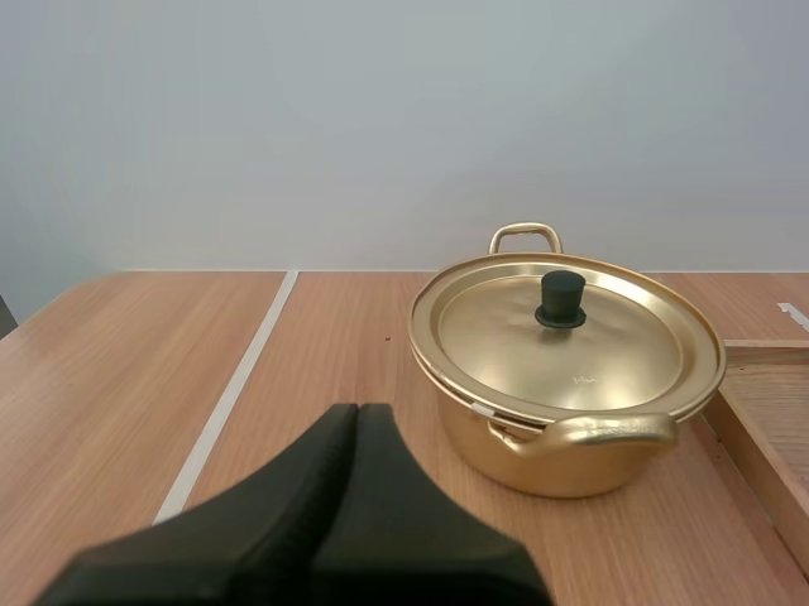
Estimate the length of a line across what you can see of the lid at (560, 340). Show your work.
Real size ≈ 16.9 cm
Edges: (434, 276), (698, 410)
Apparent size = √((698 - 434)² + (410 - 276)²) = 296 px
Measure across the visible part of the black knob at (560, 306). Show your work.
Real size ≈ 3.2 cm
Edges: (560, 270), (560, 327)
Apparent size = 327 - 270 = 57 px
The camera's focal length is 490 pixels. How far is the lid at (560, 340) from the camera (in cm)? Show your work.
Depth = focal length · real size / apparent size = 490 · 16.9 / 296 = 28.0 cm
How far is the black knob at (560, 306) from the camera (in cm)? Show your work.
Depth = focal length · real size / apparent size = 490 · 3.2 / 57 = 27.5 cm
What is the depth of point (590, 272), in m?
0.334
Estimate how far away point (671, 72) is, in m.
0.393
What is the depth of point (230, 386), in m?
0.347
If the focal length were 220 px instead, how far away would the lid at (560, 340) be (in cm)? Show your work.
Depth = focal length · real size / apparent size = 220 · 16.9 / 296 = 12.6 cm
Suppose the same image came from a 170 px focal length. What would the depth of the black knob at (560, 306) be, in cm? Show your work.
Depth = focal length · real size / apparent size = 170 · 3.2 / 57 = 9.5 cm
